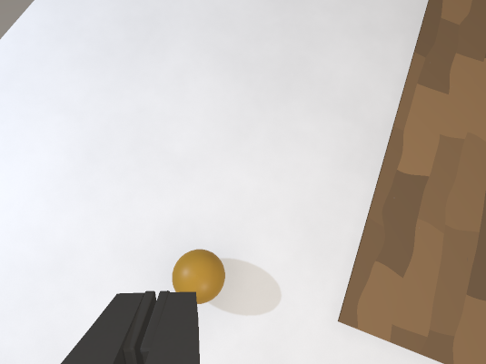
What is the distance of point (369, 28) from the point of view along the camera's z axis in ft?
1.174

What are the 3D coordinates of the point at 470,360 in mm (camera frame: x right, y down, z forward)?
(184, 144, 279)

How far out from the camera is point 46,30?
336 mm

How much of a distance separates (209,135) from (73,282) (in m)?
0.163

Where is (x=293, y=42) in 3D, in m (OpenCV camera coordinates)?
(0.052, -0.142, 0.348)

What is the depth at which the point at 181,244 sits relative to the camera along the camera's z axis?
29.3cm

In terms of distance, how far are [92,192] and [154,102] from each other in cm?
9.6

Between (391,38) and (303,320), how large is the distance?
0.960ft

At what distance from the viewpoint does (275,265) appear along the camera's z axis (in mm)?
292

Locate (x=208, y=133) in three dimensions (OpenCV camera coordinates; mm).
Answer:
(-31, -44, 318)

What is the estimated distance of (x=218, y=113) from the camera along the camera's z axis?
32.4cm

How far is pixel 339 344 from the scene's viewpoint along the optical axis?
0.917 ft

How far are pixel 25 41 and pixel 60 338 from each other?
0.266m

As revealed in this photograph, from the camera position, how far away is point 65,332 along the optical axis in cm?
27.2

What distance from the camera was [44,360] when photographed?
0.267m

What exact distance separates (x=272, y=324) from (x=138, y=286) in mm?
111

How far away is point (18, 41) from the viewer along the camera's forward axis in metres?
0.331
